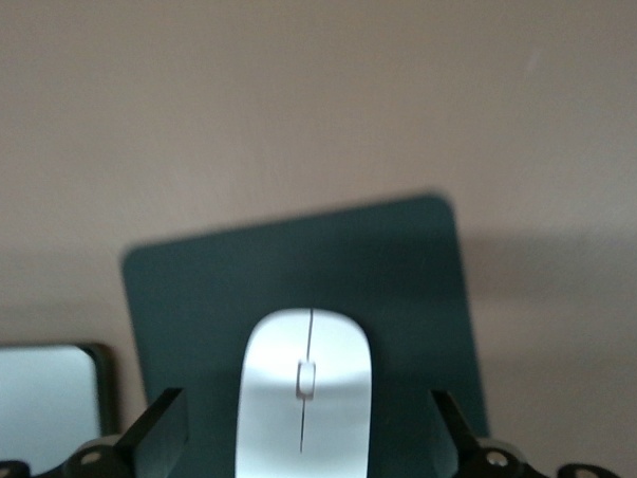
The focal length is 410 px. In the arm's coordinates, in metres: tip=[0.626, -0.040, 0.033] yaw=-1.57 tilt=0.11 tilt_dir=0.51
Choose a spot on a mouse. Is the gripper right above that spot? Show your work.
Mouse: pixel (305, 397)
Going straight down, the gripper lands at: (311, 399)
Error right in the picture: about -0.003 m
Error up in the picture: about 0.001 m
Picture right, in the arm's axes = (cos(yaw), sin(yaw)) = (cos(-1.57), sin(-1.57)) = (0.001, -1.000)
Picture up, in the arm's axes = (-sin(yaw), cos(yaw)) = (1.000, 0.001)
Move = error right * picture right + error up * picture up = -0.003 * (0.001, -1.000) + 0.001 * (1.000, 0.001) = (0.001, 0.003) m
New position = tip + move = (0.626, -0.040) + (0.001, 0.003) = (0.627, -0.037) m
Length of the move = sqrt(0.001^2 + 0.003^2) = 0.003 m
Lined up (within 0.02 m)? 0.003 < 0.02, so yes
